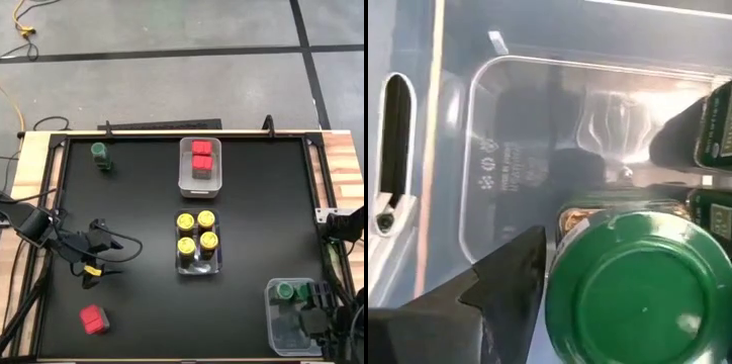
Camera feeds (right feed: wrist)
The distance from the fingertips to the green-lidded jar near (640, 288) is 1.5 inches.
